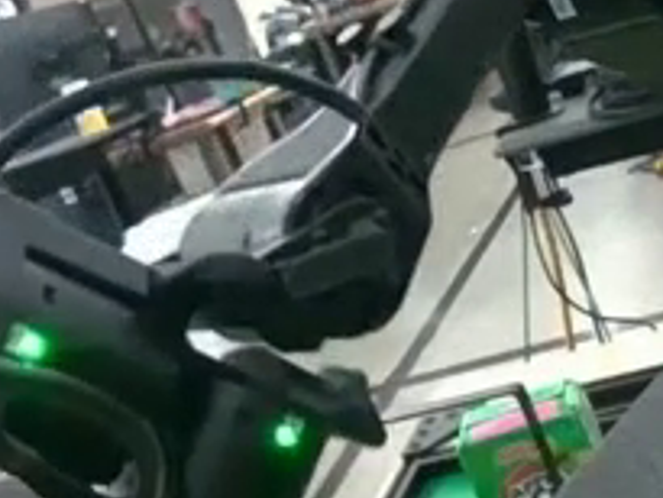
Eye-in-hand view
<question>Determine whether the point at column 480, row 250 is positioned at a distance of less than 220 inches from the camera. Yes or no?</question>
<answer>yes</answer>
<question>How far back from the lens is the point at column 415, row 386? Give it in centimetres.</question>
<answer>336.4 centimetres</answer>
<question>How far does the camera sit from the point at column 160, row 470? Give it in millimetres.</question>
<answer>325 millimetres</answer>
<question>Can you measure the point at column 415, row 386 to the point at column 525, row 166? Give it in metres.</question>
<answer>2.170 metres</answer>
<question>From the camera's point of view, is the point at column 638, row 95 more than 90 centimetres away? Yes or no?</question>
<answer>yes</answer>
